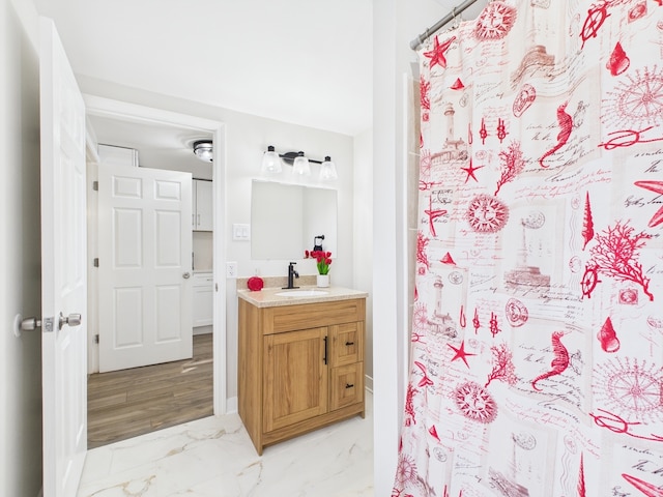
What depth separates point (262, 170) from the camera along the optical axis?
2439 mm

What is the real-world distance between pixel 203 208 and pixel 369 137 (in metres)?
2.68

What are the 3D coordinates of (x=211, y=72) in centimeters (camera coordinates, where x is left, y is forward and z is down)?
(71, 189, -104)

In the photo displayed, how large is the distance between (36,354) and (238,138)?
5.63ft

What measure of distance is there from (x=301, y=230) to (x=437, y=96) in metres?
1.76

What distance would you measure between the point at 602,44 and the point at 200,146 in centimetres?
306

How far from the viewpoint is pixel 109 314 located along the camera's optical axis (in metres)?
2.97

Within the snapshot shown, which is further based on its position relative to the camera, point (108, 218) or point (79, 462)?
point (108, 218)

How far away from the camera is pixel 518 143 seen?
2.85 feet

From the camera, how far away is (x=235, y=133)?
2.36 m

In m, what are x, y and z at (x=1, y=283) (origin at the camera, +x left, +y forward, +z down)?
(1.02, 0.99, 0.11)

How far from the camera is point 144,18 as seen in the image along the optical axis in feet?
4.78

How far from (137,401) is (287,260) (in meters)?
1.56

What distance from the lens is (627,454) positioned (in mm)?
670

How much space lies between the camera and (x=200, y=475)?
65.3 inches

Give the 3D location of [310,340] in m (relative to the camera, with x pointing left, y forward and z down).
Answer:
(0.13, 1.98, 0.57)

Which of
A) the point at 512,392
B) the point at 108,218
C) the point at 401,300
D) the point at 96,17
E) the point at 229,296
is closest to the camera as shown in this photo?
the point at 512,392

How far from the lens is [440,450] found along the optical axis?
1.01 meters

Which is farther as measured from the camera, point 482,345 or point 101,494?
point 101,494

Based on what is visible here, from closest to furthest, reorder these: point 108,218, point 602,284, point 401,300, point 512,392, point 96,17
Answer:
point 602,284
point 512,392
point 401,300
point 96,17
point 108,218

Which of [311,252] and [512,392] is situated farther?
[311,252]

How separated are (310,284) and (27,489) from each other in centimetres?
184

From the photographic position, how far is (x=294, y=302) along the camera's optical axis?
190cm
